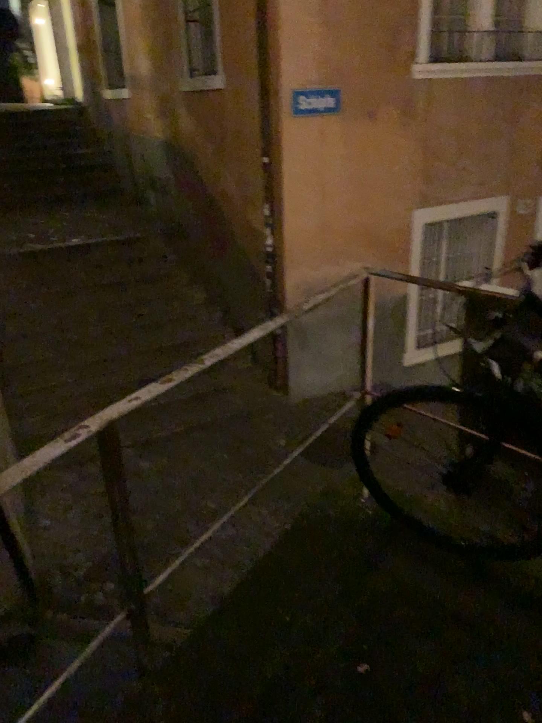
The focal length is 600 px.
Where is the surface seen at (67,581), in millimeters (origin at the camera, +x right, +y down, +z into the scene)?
(-1303, 1471, 3840)

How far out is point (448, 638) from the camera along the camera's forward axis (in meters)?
1.68

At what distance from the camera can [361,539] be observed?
209 cm

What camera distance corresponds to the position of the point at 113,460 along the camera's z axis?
1140 mm

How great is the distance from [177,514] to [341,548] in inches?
105

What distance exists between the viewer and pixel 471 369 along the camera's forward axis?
1694 mm

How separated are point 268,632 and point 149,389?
0.95 metres

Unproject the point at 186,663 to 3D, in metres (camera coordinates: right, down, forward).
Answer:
(-0.23, 0.86, 1.66)

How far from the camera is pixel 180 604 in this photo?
3.53 metres

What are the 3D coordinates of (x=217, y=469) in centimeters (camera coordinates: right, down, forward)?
(-44, 96, 497)

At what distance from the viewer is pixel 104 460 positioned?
1141mm

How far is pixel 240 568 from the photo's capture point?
381 centimetres

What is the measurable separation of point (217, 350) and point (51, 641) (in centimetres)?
254

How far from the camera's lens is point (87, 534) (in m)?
4.35

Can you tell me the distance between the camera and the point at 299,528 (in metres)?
2.12
